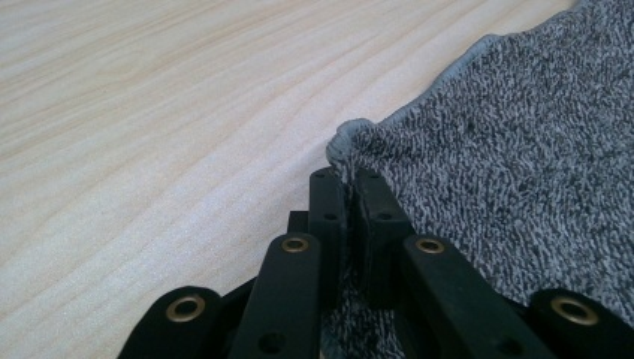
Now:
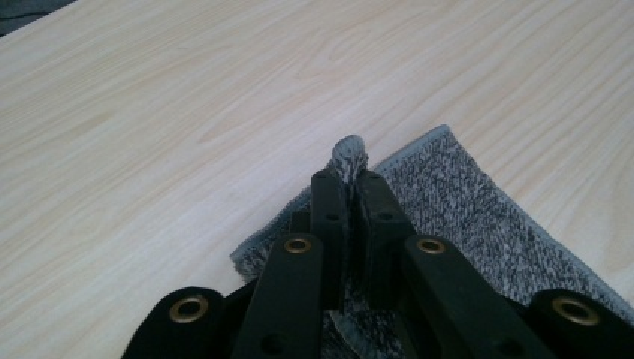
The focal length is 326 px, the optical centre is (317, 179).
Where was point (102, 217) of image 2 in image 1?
[139, 62]
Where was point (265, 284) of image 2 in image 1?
on the gripper
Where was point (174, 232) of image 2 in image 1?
[228, 80]
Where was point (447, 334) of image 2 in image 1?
on the gripper
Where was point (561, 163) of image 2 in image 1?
out of view
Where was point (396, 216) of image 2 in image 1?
on the gripper
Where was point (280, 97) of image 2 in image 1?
out of view
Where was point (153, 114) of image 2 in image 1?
out of view
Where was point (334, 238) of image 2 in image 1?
on the gripper
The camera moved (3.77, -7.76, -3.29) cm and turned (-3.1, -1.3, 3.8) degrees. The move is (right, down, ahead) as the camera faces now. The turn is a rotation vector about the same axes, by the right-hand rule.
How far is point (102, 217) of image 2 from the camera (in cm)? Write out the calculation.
Match in image 1: (139, 62)
Lens distortion: small
Without the rotation = (139, 62) rotated by (3.1, 1.3, -3.8) degrees = (137, 55)
Disparity in y = 55 − 217 = -162 px
Pixels from centre = 55 − 179 = -124 px
Depth = (focal length × move down − pixels from centre × move ahead) ÷ disparity = (326 × (-7.76) − (-124) × (-3.29)) ÷ (-162) = (-2529.76 − 407.96) ÷ (-162) = -2937.72 ÷ (-162) = 18.1 cm
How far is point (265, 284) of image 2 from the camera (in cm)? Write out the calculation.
Match in image 1: it moves with the camera, so can't triangulate
Depth by eye ≈ 6.2 cm
